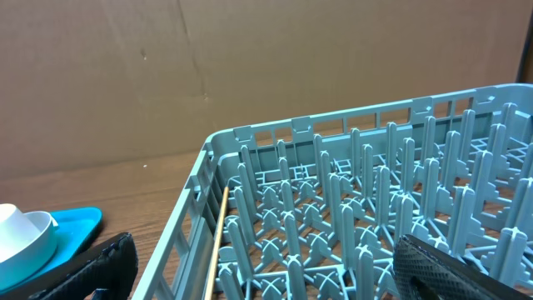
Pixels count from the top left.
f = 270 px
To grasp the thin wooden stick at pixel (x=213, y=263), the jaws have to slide left.
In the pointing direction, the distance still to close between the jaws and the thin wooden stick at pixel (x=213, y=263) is 15 cm.
